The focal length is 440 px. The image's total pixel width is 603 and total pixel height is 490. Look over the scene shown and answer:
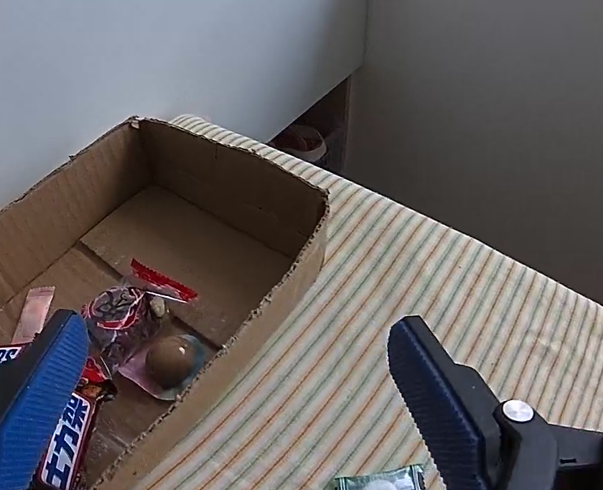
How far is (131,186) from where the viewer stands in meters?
0.307

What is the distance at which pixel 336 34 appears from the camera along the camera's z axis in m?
0.589

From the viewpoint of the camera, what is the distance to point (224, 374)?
0.661 ft

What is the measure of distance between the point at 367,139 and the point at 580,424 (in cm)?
67.0

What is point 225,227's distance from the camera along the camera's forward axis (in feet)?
0.981

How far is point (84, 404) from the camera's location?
0.624 feet

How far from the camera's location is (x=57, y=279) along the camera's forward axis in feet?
0.865

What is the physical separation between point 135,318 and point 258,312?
79 millimetres

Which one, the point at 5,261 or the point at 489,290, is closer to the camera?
the point at 5,261

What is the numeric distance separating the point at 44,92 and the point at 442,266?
307mm

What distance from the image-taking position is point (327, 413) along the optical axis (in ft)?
0.730

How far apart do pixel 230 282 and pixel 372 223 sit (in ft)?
0.352

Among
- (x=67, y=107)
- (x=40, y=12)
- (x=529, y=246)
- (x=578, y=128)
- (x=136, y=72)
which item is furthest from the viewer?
(x=529, y=246)

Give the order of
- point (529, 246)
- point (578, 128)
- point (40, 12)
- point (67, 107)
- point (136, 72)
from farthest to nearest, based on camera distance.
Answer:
point (529, 246) > point (578, 128) > point (136, 72) > point (67, 107) > point (40, 12)

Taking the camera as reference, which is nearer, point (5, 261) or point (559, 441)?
point (559, 441)

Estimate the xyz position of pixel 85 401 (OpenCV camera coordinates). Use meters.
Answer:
(-0.104, 0.081, 0.191)

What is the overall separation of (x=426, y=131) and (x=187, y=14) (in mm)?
488

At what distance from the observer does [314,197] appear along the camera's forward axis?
0.244m

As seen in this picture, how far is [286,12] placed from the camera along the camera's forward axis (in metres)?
0.470

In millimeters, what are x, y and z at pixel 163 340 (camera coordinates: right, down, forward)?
(-73, 53, 226)

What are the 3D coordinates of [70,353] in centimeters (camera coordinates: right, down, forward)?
(-5.5, 2.8, 9.6)

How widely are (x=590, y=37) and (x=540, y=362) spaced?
0.476 meters

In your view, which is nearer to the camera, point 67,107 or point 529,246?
point 67,107
